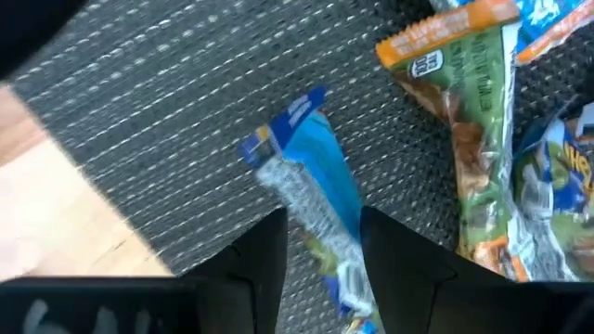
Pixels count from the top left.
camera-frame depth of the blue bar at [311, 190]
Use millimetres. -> The distance from the camera to the blue bar at [311, 190] is 106 mm.
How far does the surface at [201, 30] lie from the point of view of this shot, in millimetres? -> The surface at [201, 30] sits 107 mm from the camera.
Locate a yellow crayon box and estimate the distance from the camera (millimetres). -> The camera can't see the yellow crayon box from here.
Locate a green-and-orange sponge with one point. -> No green-and-orange sponge in view, so I can't say.
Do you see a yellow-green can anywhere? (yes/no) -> No.
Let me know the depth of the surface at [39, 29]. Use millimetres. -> From the lens, the surface at [39, 29] is about 104 mm away.
